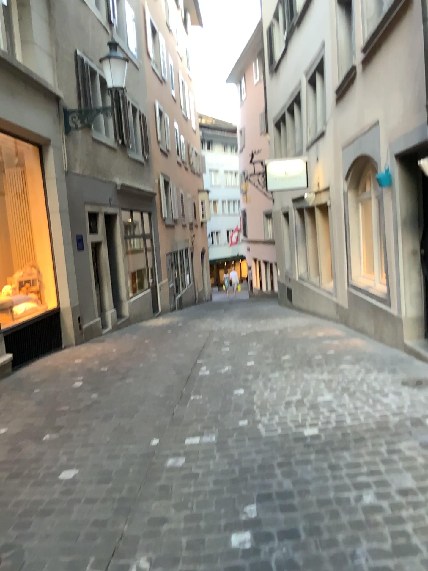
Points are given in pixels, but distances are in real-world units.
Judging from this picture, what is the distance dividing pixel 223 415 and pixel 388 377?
1.67 metres

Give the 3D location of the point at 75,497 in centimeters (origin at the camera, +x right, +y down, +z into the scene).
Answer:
(-79, 125, 269)

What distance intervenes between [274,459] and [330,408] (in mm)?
984

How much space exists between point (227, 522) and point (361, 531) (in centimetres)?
64

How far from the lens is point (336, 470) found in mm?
2742

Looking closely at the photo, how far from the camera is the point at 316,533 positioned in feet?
7.13

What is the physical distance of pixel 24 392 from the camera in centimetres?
499

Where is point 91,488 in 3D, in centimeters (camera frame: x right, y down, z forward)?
(-72, 124, 279)

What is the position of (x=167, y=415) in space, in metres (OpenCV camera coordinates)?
(-0.40, 1.17, 4.07)

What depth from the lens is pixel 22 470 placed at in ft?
10.1

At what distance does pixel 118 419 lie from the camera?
4020 mm

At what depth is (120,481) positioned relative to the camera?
2859mm

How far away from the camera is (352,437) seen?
318 cm

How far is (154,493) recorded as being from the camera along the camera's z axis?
2699 mm

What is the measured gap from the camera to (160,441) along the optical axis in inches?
137
